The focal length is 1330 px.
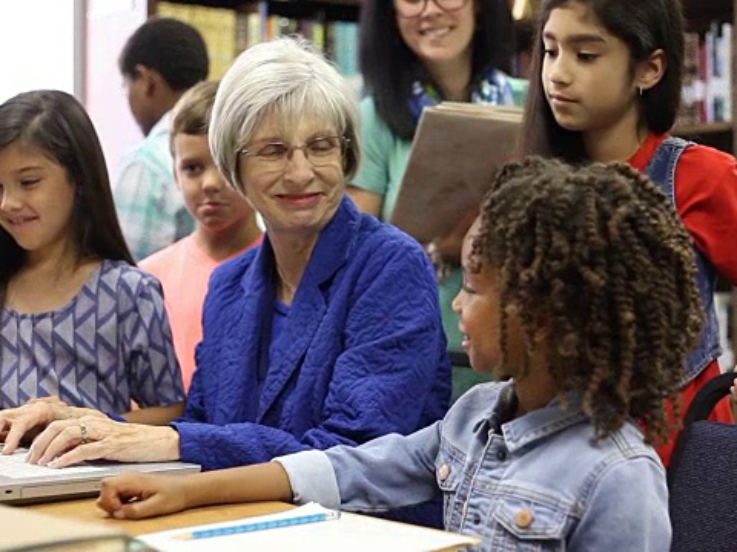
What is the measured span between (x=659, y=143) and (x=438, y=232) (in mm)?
559

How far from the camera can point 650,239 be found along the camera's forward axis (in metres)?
1.23

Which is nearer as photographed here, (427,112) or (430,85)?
(427,112)

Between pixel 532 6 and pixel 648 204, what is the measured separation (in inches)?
102

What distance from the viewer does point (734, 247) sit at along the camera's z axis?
1671mm

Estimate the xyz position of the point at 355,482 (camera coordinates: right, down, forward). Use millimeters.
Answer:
(-14, 216, 1389)

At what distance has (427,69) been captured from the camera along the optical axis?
8.37 feet

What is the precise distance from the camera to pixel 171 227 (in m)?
2.87

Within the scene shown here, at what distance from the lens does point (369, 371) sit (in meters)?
1.64

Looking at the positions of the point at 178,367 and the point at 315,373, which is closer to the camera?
the point at 315,373

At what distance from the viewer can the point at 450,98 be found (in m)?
2.56

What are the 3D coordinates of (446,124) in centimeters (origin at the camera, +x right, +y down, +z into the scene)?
(12, -23, 199)

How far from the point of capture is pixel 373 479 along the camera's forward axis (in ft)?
4.59

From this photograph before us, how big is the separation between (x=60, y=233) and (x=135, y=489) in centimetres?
87

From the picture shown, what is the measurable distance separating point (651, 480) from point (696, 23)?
115 inches

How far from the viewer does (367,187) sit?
243cm

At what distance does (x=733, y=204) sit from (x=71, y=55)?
279 centimetres

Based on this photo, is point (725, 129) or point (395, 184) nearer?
point (395, 184)

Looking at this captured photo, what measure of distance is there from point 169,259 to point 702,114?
1765 millimetres

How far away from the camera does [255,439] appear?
1.53 metres

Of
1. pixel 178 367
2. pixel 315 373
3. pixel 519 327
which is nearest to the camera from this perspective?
pixel 519 327

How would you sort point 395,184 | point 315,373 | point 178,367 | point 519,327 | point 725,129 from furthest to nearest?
point 725,129, point 395,184, point 178,367, point 315,373, point 519,327

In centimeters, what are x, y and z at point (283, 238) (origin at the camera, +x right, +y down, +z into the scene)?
(-12, -5, 184)
